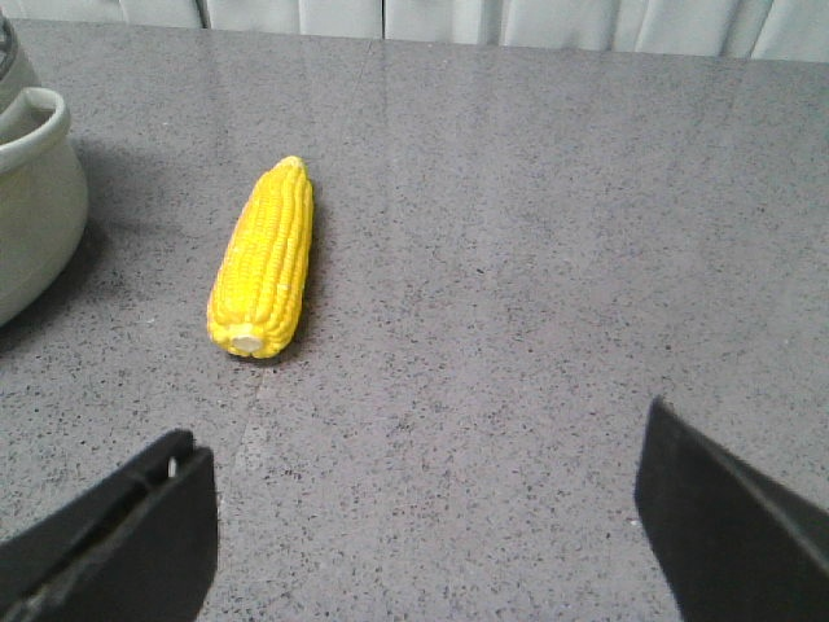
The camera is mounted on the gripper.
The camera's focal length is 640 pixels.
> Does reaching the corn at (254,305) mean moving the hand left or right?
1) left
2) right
1) left
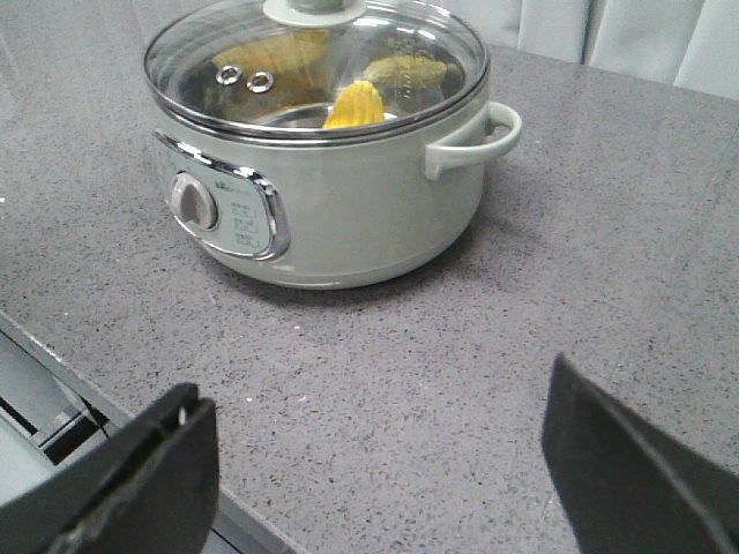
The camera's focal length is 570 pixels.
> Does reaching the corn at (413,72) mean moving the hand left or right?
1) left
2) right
2) right
